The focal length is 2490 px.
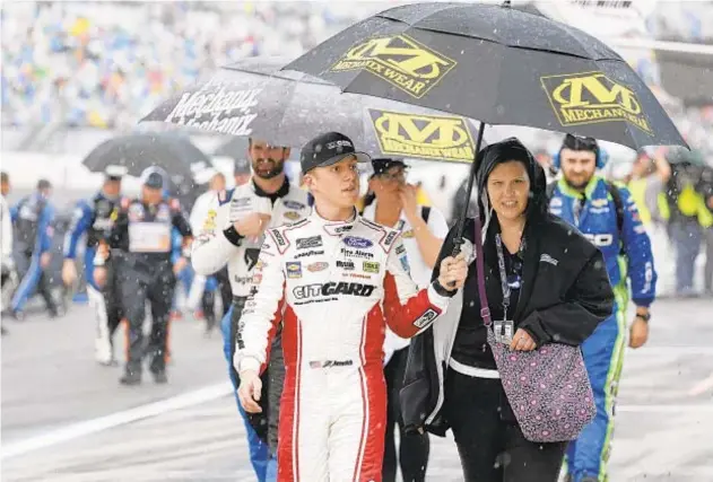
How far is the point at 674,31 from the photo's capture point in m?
42.0

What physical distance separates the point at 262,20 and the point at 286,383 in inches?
2033

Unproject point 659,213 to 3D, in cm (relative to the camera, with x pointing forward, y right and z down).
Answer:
(4193, 510, -46)

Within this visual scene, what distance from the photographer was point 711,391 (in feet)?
70.5

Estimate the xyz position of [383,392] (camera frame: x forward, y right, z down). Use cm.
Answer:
(913, 10, 55)

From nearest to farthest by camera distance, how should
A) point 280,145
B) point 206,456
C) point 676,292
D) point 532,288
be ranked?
point 532,288 → point 280,145 → point 206,456 → point 676,292

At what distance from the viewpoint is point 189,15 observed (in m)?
59.8

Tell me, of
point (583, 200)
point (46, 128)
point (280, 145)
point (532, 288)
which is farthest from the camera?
point (46, 128)

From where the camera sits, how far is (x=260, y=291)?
9.09 meters

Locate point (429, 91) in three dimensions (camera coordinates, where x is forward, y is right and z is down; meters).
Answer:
(8.15, 0.24, -0.49)

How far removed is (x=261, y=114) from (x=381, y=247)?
2088 mm

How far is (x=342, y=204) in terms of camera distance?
9.15m

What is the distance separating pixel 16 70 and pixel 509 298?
158ft

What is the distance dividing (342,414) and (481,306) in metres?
0.64

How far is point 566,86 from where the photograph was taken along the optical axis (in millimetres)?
8212

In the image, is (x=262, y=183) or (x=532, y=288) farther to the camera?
(x=262, y=183)

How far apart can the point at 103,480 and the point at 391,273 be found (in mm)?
5812

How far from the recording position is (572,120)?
8054 mm

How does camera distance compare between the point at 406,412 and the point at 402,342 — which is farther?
the point at 402,342

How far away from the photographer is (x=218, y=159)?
49126mm

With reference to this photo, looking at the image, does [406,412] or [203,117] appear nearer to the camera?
[406,412]

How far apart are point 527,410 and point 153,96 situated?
163 feet

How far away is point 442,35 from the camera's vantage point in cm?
843
